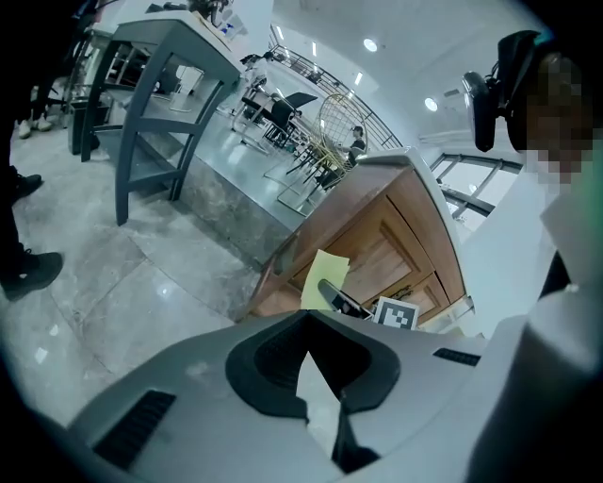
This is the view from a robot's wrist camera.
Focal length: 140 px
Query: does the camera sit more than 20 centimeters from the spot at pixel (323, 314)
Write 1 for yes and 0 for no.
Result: 0
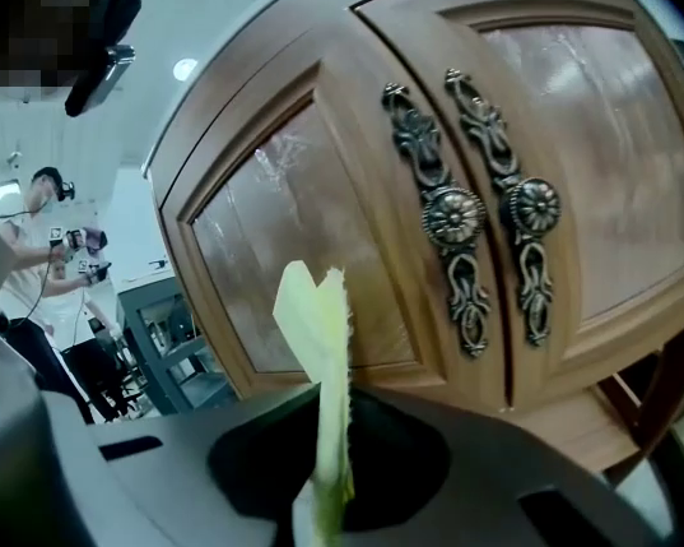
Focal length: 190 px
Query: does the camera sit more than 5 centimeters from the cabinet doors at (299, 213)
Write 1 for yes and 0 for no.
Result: 1
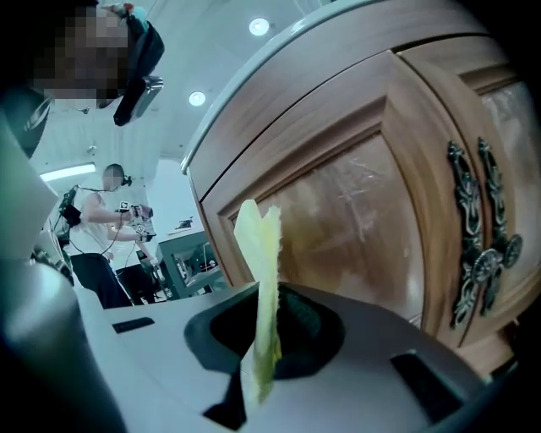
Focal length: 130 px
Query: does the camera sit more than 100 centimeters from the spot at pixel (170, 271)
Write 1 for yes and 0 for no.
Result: 0
